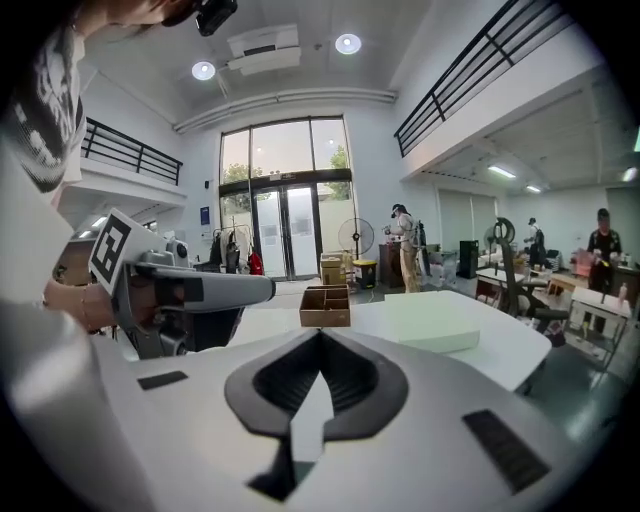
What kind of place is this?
It is a large, high-ceilinged indoor workspace with white walls, tables and a railed upper level.
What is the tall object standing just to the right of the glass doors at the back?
A pedestal fan
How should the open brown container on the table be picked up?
Grip a side wall gently and keep it level
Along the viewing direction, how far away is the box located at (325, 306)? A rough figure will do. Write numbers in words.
Fifty-seven centimetres.
